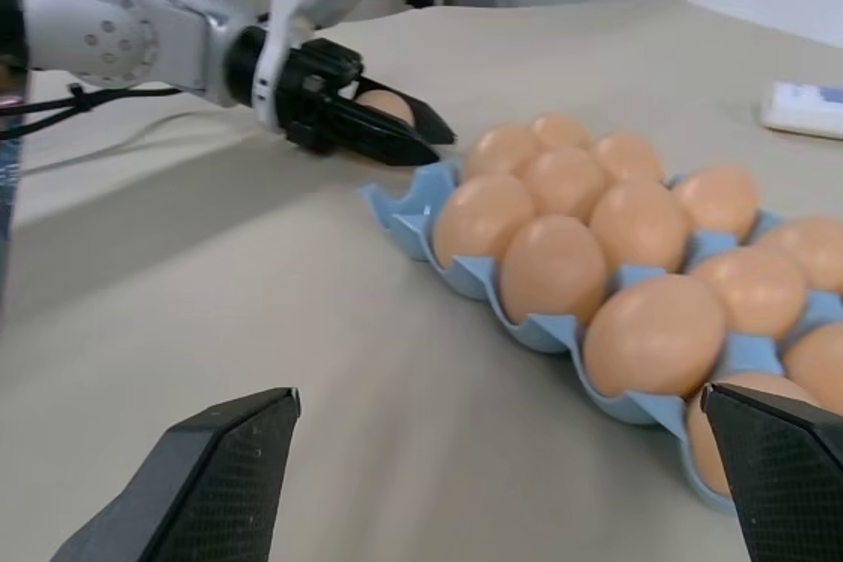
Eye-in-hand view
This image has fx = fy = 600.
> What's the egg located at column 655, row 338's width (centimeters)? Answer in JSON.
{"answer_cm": 4.7}
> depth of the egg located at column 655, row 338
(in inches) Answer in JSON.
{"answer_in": 8.0}
